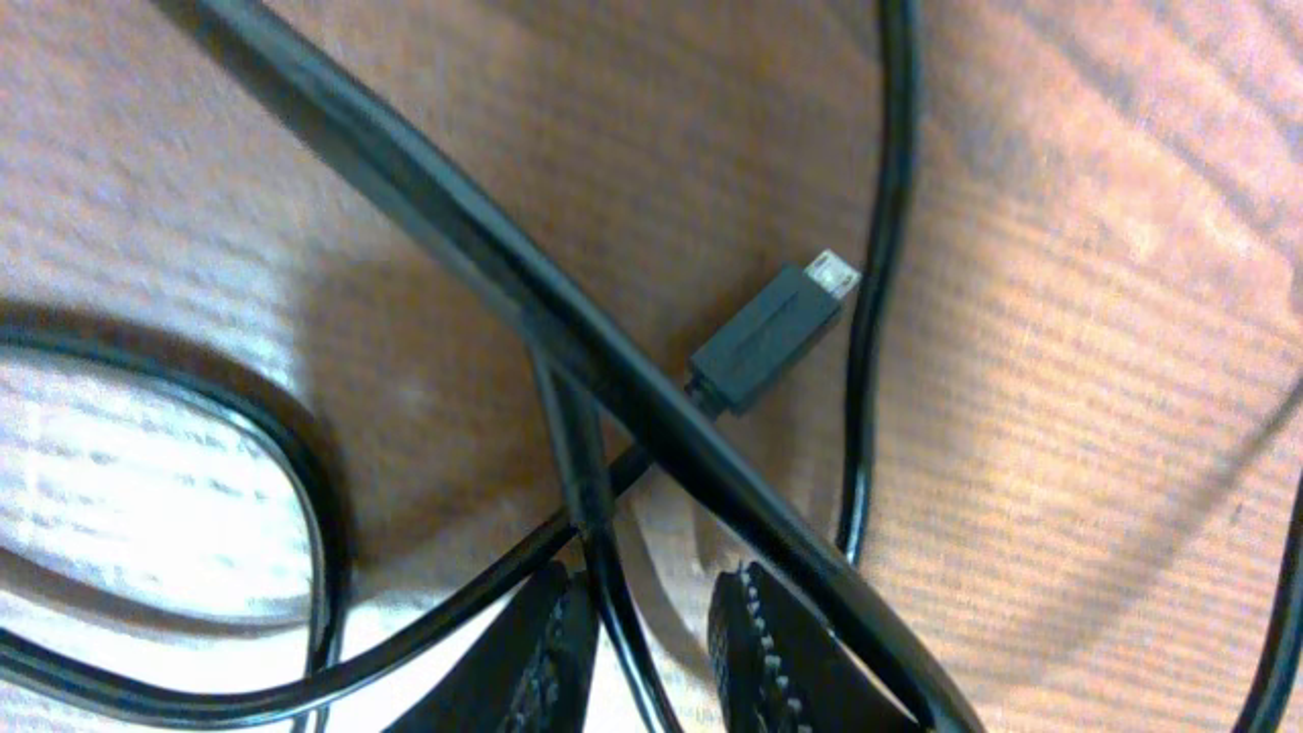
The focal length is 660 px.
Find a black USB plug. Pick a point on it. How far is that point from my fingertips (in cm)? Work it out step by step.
Where the fingertips would meet: pixel (648, 602), depth ≈ 9.5 cm
Black USB plug: pixel (784, 318), depth ≈ 9.6 cm
Ahead = object depth − fingertip depth = 9.6 − 9.5 = 0.1 cm
Right of the fingertips ≈ 2.0 cm
Down from the fingertips ≈ -4.1 cm
Total distance = √(ahead² + right² + down²) = √(0.1² + 2.0² + (-4.1)²) = 4.6 cm
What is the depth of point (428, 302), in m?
0.09
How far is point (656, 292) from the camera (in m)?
0.09
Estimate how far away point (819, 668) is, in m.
0.06
